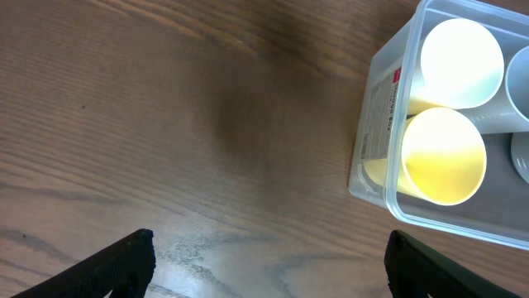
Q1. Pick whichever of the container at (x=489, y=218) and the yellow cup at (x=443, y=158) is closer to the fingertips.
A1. That would be the yellow cup.

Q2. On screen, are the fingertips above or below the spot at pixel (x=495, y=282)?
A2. In the photo, the fingertips are above the spot at pixel (x=495, y=282).

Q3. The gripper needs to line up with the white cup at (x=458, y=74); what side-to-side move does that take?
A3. It's 16.0 centimetres to the right.

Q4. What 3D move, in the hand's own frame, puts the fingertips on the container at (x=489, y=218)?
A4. You'd move 26.0 centimetres to the right, 13.7 centimetres down and 17.3 centimetres forward.

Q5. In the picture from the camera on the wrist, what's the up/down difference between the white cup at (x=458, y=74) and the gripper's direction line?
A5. Should be 3.0 centimetres up.

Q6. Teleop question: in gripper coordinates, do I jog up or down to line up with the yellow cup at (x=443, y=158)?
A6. Move down.

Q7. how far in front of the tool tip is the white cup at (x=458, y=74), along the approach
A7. 15.6 centimetres from the fingertips.

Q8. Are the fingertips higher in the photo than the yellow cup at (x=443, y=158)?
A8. No.

